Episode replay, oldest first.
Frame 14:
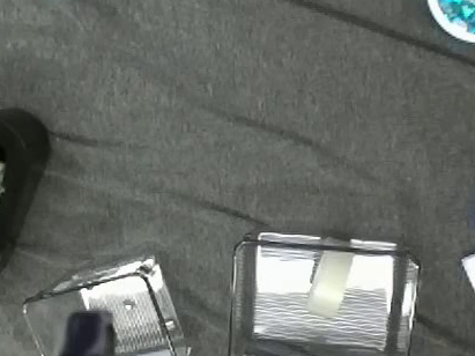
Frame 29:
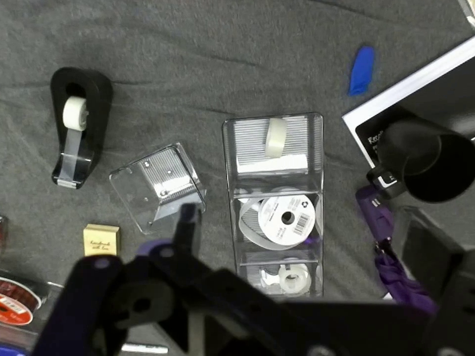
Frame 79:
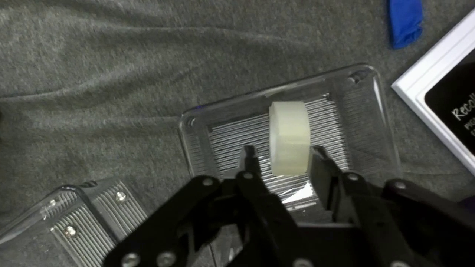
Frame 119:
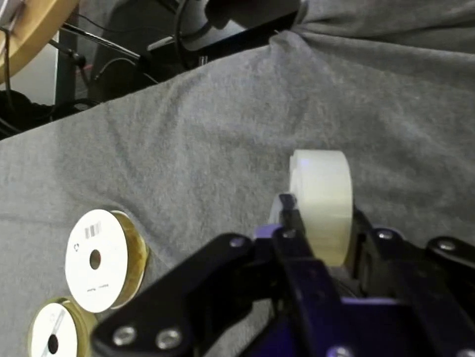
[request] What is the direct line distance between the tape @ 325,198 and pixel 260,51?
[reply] 21.6 cm.
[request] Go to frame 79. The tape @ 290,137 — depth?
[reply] 17.5 cm.
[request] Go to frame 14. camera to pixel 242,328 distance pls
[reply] 67.6 cm.
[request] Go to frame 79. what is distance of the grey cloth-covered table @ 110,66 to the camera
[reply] 22.5 cm.
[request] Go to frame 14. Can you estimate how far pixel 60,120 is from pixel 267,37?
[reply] 17.2 cm.
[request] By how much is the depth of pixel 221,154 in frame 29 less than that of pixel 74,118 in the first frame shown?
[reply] 11.2 cm.
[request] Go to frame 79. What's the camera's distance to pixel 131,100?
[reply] 22.6 cm.
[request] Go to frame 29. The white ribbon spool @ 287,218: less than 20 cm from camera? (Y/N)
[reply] N.
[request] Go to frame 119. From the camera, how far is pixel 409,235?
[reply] 23.8 cm.
